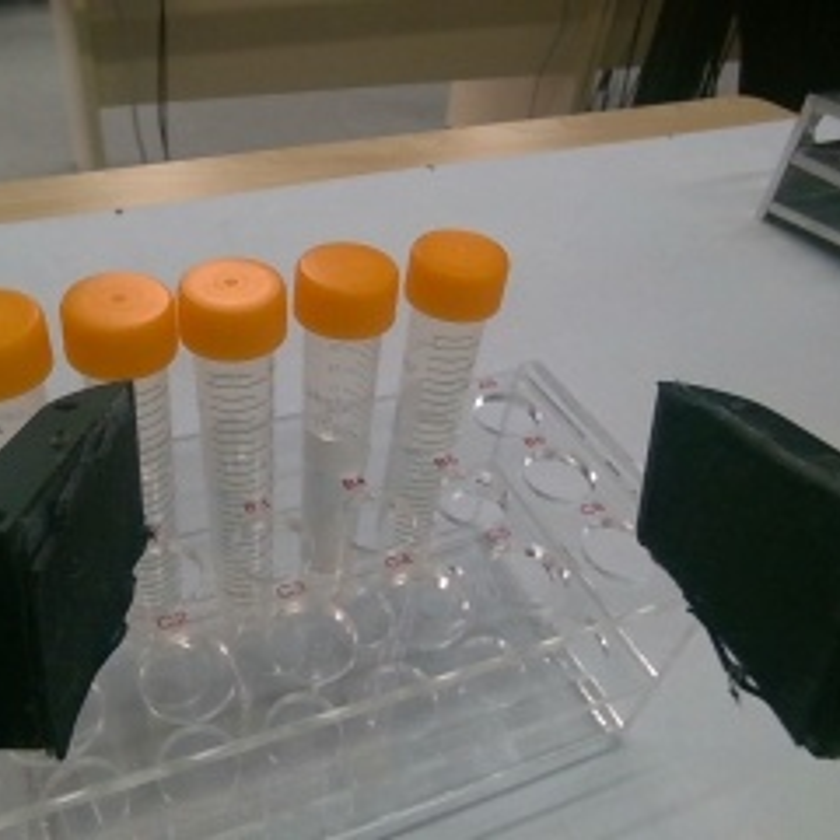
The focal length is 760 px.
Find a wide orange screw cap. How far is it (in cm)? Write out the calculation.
Pixel: (117, 309)
Edge pixels: (64, 327), (176, 327)
Apparent size = 176 - 64 = 112 px
Real size ≈ 1.9 cm
Distance = focal length · real size / apparent size = 760 · 1.9 / 112 = 12.9 cm
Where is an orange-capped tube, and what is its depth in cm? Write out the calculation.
Pixel: (229, 299)
Edge pixels: (232, 260), (232, 607)
Apparent size = 607 - 260 = 347 px
Real size ≈ 6.9 cm
Distance = focal length · real size / apparent size = 760 · 6.9 / 347 = 15.1 cm
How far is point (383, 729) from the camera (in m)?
0.203
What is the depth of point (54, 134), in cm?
222.1
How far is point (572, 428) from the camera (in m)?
0.196
